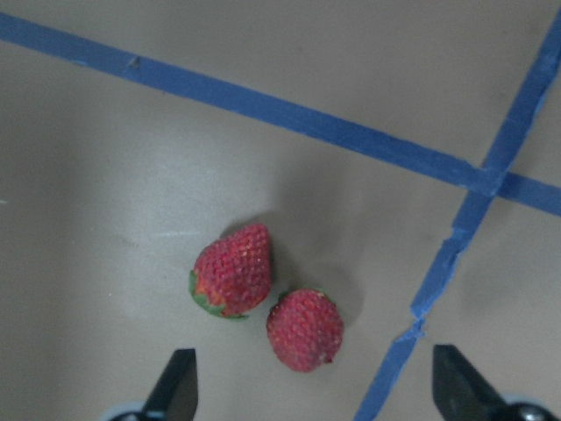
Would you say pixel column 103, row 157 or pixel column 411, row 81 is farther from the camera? pixel column 103, row 157
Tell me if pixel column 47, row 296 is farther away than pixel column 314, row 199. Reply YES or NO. YES
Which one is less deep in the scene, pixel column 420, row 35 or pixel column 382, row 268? pixel column 420, row 35
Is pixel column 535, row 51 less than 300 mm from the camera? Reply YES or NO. YES
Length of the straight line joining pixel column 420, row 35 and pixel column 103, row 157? 127 mm
